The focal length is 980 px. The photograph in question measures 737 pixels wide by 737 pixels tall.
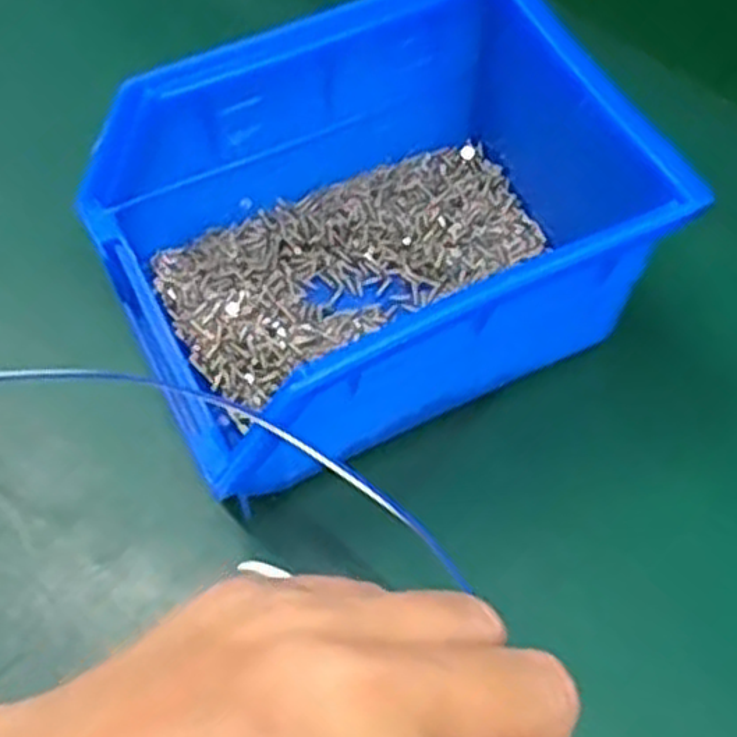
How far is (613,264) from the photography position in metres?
0.25

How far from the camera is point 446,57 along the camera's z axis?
30.5 cm

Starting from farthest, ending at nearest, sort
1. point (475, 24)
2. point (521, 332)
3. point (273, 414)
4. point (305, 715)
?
point (475, 24)
point (521, 332)
point (273, 414)
point (305, 715)

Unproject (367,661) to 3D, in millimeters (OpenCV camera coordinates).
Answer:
(0, 47, 157)

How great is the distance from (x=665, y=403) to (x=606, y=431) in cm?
2.1

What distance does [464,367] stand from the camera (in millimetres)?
272

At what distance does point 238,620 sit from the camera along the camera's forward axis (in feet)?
0.55

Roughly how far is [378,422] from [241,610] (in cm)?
10.8

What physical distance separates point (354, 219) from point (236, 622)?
175 millimetres

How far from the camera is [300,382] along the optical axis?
0.22 m

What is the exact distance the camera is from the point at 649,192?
0.812 ft

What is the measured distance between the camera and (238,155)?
29.4 cm

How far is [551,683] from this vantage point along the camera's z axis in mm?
173

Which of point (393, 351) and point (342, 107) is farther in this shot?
point (342, 107)

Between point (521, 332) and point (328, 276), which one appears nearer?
point (521, 332)

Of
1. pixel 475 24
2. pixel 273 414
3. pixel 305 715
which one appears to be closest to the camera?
pixel 305 715

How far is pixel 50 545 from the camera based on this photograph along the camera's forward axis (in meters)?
0.28

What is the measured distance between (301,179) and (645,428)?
13.3 centimetres

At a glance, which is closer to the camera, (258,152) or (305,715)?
(305,715)

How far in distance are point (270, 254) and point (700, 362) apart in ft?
0.46

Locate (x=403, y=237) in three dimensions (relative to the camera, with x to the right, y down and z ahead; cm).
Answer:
(1.1, -4.2, 31.5)

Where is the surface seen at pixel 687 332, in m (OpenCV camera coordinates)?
(0.101, -0.011, 0.311)

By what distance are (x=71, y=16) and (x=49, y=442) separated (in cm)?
20.2
